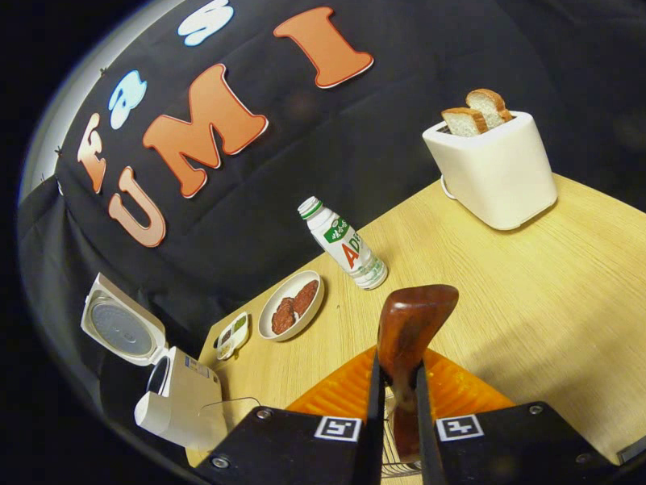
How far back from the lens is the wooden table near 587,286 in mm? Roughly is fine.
160 mm
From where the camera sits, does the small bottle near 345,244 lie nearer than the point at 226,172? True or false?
true
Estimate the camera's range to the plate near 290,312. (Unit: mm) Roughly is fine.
564 mm
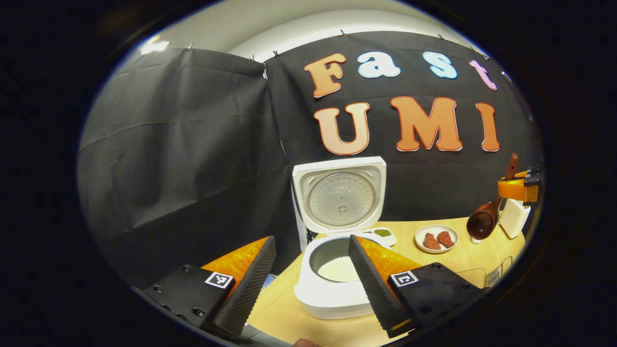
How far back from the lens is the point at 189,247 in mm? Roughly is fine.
441 mm
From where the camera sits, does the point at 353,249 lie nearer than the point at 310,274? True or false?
true
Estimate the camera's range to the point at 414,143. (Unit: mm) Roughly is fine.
608 mm
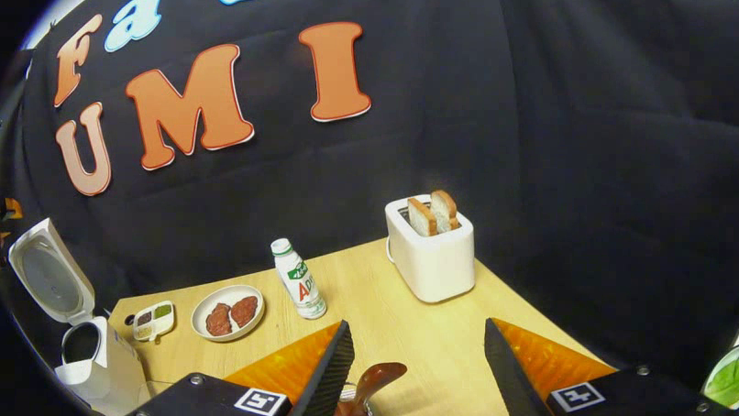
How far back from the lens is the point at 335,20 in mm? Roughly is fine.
627 mm
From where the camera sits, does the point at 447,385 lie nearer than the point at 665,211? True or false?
true
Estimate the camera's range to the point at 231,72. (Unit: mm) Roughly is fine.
629 mm
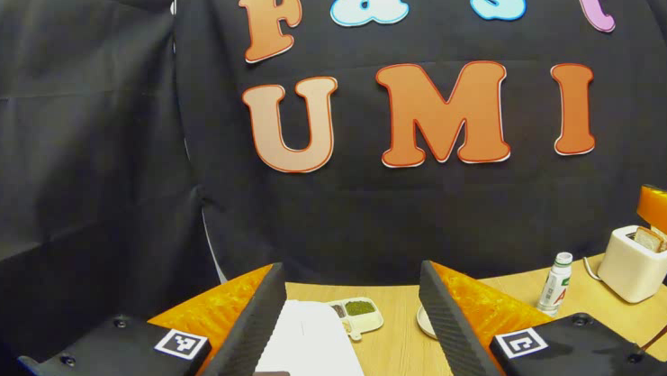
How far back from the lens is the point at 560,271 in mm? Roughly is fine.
428 mm
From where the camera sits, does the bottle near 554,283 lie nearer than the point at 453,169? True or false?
true
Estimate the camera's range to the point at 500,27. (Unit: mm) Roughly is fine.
570 mm
